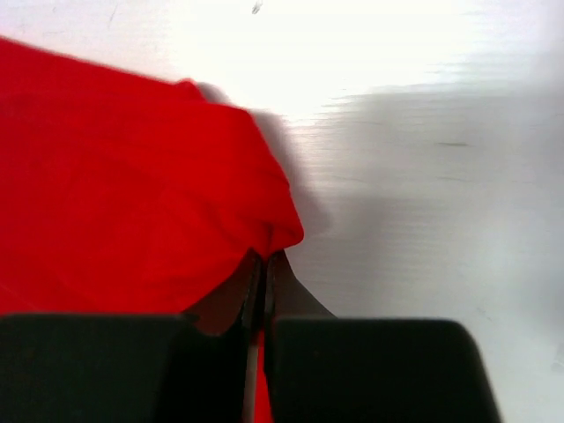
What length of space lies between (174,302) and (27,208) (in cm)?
9.2

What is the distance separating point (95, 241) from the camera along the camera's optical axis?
0.589ft

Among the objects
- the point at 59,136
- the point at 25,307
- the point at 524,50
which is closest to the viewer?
the point at 524,50

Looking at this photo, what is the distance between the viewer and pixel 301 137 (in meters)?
0.149

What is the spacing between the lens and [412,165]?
0.143m

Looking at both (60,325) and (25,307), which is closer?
(60,325)

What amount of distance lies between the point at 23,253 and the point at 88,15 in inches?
5.07

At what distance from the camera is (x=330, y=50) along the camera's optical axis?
13.7 centimetres

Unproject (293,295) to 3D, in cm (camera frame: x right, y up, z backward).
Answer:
(0.3, -2.1, -9.1)

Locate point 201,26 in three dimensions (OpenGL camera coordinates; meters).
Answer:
(-0.034, 0.080, -0.144)

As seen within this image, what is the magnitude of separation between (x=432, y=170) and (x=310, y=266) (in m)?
0.069

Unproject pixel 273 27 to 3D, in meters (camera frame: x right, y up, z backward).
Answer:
(-0.004, 0.076, -0.138)

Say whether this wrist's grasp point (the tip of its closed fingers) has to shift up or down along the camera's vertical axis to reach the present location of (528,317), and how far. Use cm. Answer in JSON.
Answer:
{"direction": "down", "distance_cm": 2.8}

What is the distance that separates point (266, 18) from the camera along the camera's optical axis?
13.8 cm

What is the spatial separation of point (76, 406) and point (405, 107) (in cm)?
14.0

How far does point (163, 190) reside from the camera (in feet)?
0.543

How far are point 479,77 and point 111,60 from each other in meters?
0.156

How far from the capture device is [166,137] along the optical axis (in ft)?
0.520

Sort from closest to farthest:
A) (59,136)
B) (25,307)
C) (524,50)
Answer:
(524,50), (59,136), (25,307)

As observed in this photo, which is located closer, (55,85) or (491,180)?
(491,180)

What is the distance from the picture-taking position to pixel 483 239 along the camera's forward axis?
14.6 centimetres

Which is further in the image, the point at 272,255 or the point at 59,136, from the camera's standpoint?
the point at 59,136

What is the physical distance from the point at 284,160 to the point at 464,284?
9.8 centimetres

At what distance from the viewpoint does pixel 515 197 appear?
13.8cm

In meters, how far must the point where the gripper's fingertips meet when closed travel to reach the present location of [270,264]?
0.030

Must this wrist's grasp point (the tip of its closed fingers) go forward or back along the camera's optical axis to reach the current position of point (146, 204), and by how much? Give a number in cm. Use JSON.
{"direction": "forward", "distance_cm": 2.0}

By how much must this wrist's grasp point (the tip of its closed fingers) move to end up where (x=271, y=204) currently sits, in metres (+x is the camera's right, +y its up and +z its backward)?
(0.002, 0.022, -0.005)
